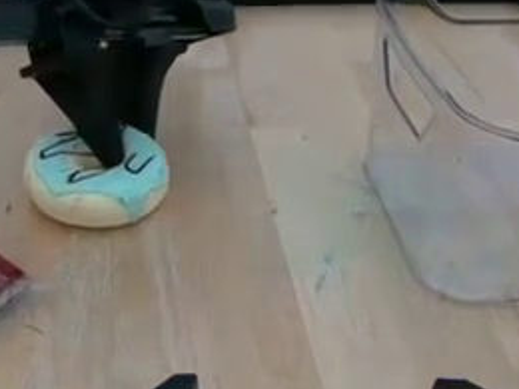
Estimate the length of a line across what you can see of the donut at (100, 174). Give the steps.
Real size: about 7.8 cm
Edges: (27, 184), (168, 172)
Size in pixels = sqrt((168 - 27)^2 + (184 - 172)^2) = 142 px
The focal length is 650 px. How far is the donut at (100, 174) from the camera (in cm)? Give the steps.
Depth = focal length * real size / size in pixels = 650 * 7.8 / 142 = 35.7 cm
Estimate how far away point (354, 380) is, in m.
0.30
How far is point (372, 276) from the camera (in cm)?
34.8
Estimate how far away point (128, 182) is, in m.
0.36
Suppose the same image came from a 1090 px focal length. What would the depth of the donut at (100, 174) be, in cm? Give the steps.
Depth = focal length * real size / size in pixels = 1090 * 7.8 / 142 = 59.9 cm
